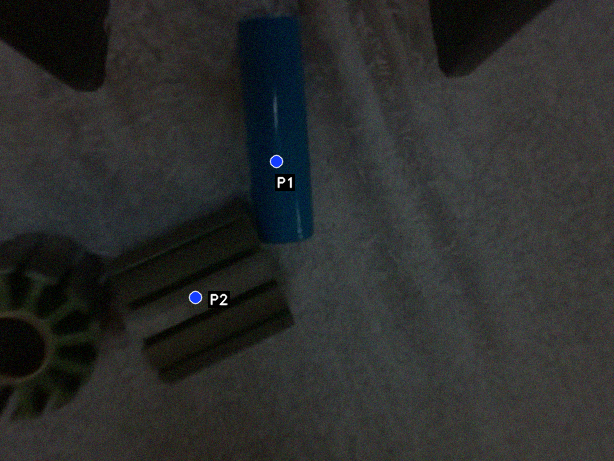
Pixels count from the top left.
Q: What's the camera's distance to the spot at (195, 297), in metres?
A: ~0.153m
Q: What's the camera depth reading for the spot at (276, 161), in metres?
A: ~0.169m
